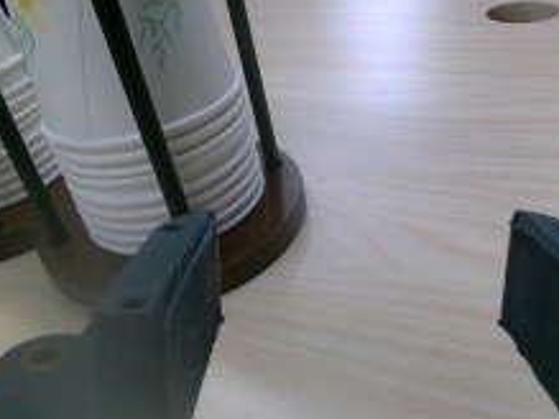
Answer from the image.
camera to the stacked cups at <182, 80> distance pls
Round it. Don't use digits.
Answer: Seven inches.
Measure the stacked cups at <182, 80> to point <496, 379>, straight line. Round it. Don't use digits.
Answer: Five inches.
How much more remote from the camera is point <547, 159> than point <496, 379>? Round it. Don't use digits.
Answer: Three inches.
Could you estimate how far point <312, 394> is from the camera? Round it. Don't use digits.
Answer: Six inches.
does point <460, 343> sit closer to the lens than point <108, 351> does
Reply YES or NO.
Answer: NO.
What depth would a depth sensor at the camera report for point <274, 146>? Round it. Don't use digits.
Answer: Nine inches.
How far is point <463, 177> from me, looking through this camera? Round it. Don't use digits.
Answer: Nine inches.
